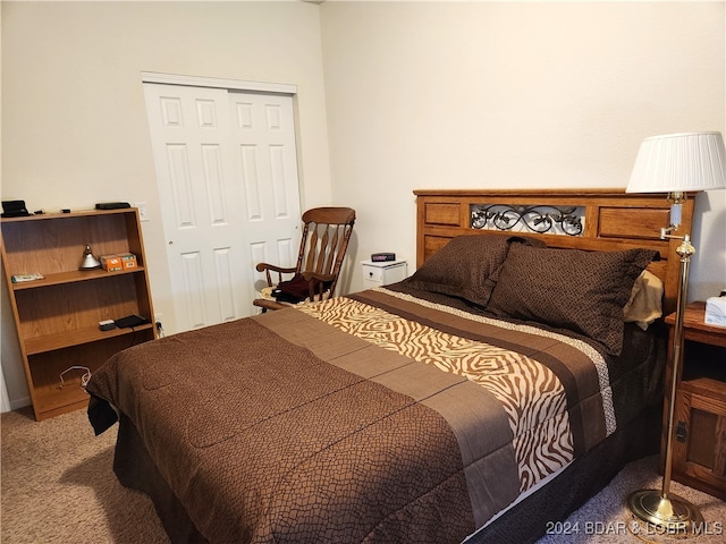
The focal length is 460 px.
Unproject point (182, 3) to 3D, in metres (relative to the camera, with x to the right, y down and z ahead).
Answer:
(-1.23, -1.83, 3.11)

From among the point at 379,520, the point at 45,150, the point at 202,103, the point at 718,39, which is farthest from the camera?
the point at 202,103

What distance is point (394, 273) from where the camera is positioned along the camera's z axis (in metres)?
3.26

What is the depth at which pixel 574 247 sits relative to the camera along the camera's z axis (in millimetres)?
2318

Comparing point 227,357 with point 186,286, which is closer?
point 227,357

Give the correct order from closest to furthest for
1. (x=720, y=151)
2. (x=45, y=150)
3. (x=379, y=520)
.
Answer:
(x=379, y=520) < (x=720, y=151) < (x=45, y=150)

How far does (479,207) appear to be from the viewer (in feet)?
9.22

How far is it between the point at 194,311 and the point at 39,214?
1233 millimetres

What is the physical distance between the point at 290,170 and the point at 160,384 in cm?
260

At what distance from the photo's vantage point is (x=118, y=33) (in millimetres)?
2902

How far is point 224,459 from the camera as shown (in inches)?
44.9

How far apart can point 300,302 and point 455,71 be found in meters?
1.80

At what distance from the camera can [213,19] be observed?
128 inches

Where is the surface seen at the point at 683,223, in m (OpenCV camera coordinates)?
(1.34, -0.20, 1.92)

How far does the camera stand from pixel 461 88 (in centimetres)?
279

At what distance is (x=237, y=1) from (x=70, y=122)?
1469 millimetres

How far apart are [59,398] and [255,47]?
277 cm

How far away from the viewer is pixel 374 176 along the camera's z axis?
3.54m

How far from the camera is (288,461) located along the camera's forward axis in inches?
43.1

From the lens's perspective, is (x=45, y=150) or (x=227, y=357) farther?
(x=45, y=150)

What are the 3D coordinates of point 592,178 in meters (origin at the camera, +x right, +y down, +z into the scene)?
(1.14, -0.46, 2.26)

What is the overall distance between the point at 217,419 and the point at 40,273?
2156 mm

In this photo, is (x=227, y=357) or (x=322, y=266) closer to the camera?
(x=227, y=357)
